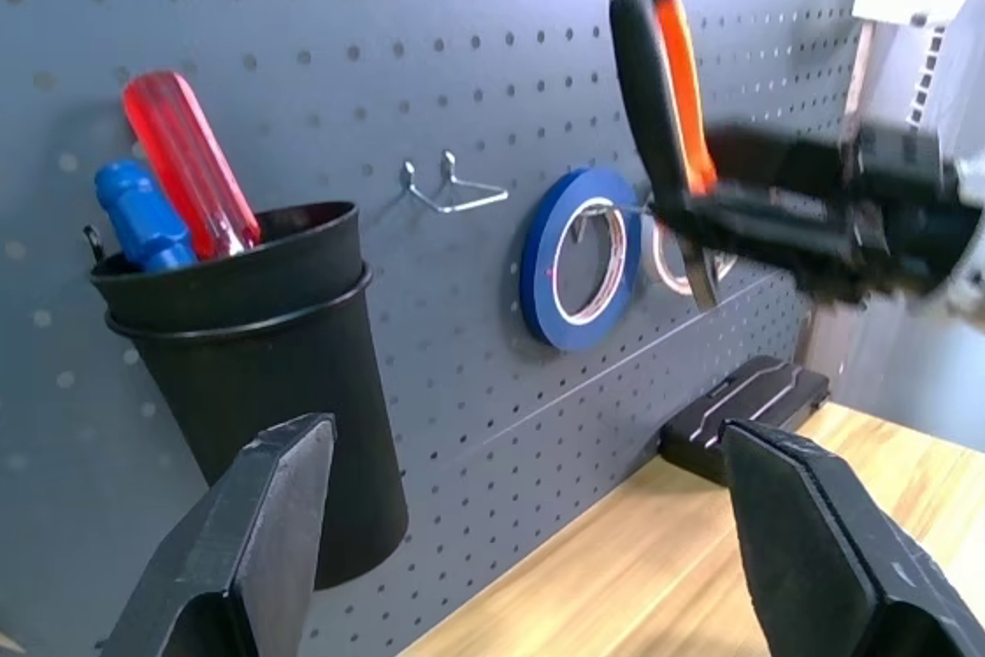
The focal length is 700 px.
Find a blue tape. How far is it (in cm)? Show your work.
Pixel: (585, 190)
Edges: (555, 347), (608, 170)
Apparent size = √((608 − 555)² + (347 − 170)²) = 185 px
Actual size ≈ 11.6 cm
Depth = focal length × actual size / apparent size = 700 × 11.6 / 185 = 43.9 cm
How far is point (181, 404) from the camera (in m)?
0.212
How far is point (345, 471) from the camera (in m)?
0.226
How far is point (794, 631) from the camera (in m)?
0.095
